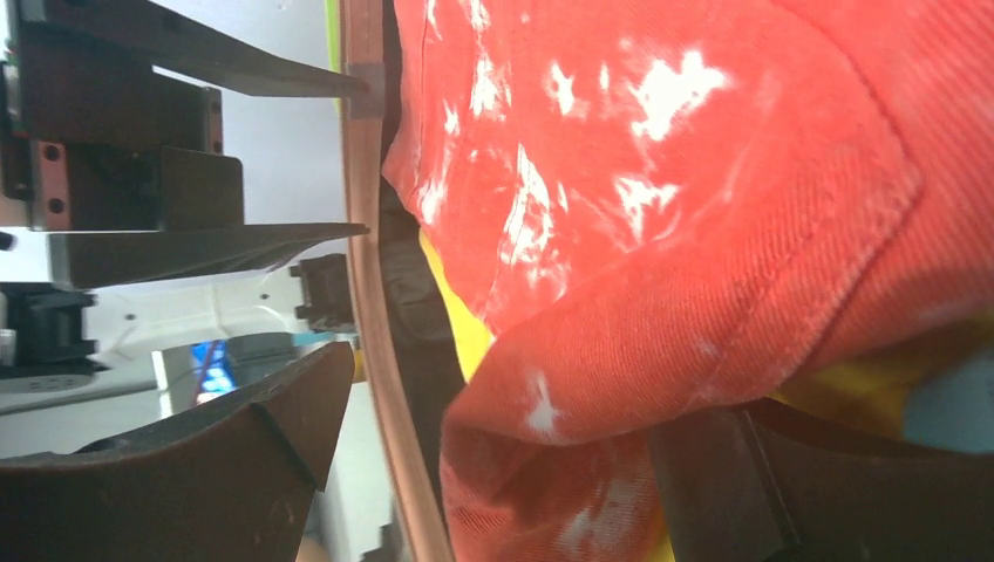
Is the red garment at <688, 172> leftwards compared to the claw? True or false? false
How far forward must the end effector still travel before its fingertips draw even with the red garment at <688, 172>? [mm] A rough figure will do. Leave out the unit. 7
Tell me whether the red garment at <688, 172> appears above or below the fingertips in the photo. above
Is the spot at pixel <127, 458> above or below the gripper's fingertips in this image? below
